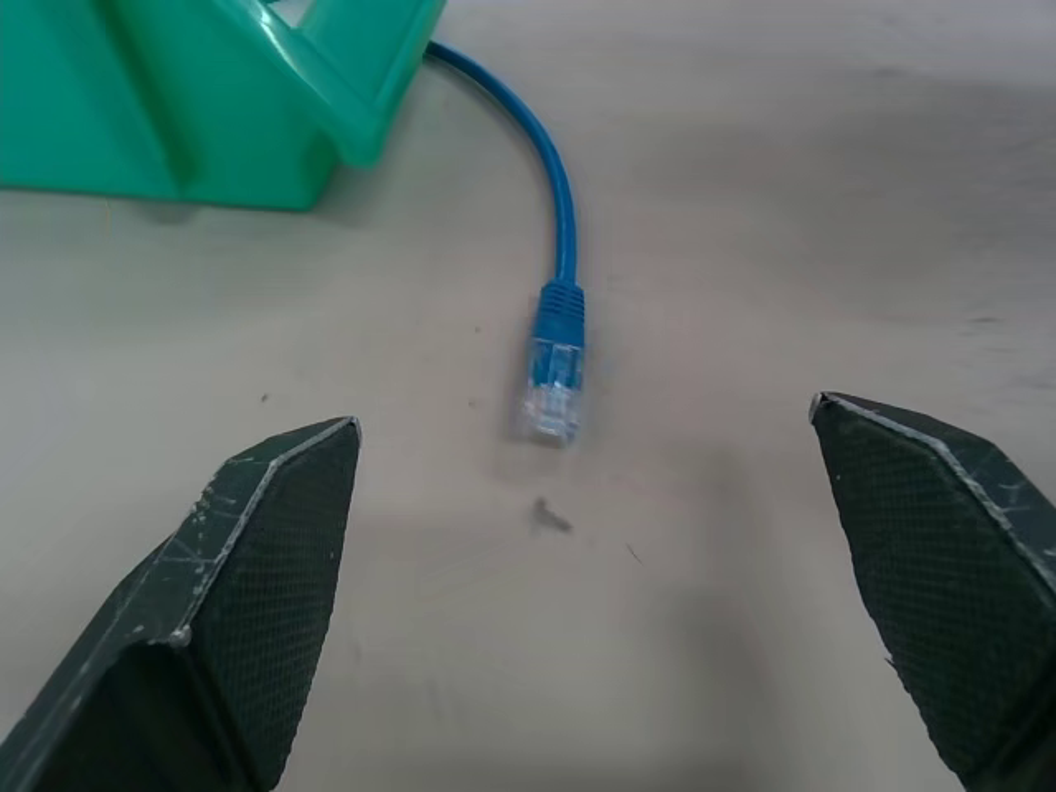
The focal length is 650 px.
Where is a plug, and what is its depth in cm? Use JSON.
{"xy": [558, 334], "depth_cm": 13.8}
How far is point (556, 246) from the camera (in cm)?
15.8
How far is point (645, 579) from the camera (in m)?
0.109
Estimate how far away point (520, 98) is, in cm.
20.2
